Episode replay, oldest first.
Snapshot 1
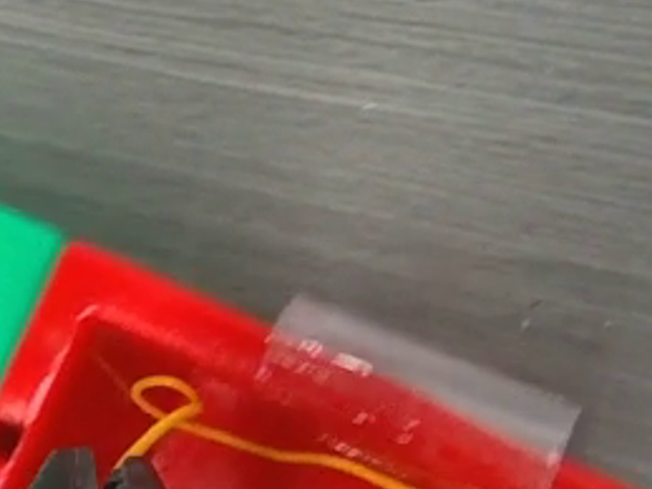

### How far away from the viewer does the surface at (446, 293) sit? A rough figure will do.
248 millimetres

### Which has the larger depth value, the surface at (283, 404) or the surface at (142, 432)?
The surface at (142, 432)

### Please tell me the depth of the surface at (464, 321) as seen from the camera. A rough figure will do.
246 millimetres

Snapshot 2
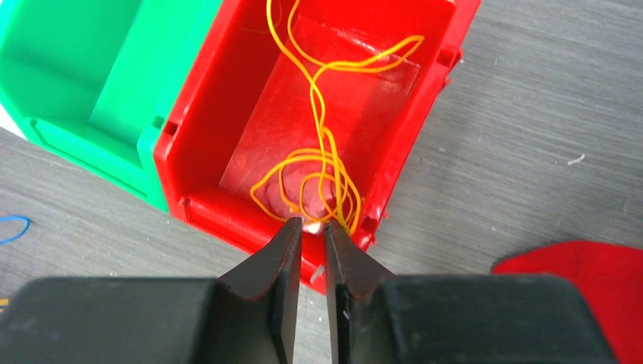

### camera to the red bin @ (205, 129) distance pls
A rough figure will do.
189 millimetres

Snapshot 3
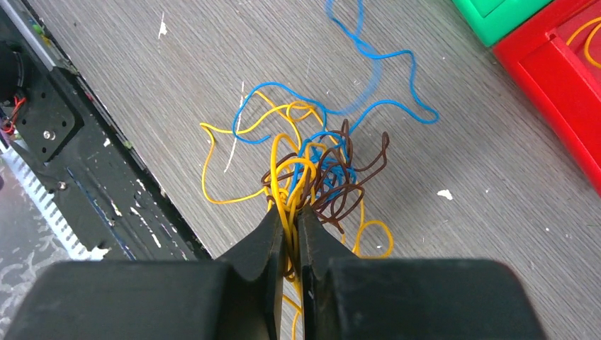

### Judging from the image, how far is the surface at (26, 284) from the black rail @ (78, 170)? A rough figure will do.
158 millimetres

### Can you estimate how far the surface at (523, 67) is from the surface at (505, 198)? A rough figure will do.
88 millimetres

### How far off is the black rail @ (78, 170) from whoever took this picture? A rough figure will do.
316 millimetres

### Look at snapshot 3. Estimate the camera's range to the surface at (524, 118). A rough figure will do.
206 millimetres

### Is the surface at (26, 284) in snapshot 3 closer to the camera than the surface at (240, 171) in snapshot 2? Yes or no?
No

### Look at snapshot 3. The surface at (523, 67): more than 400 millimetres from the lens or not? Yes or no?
No

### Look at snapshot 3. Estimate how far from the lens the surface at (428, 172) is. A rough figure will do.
225 millimetres

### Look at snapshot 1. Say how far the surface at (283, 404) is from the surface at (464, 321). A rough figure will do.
90 millimetres

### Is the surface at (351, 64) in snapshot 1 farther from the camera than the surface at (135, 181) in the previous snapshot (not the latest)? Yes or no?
Yes

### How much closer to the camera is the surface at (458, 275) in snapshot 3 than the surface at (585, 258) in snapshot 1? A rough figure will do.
213 millimetres

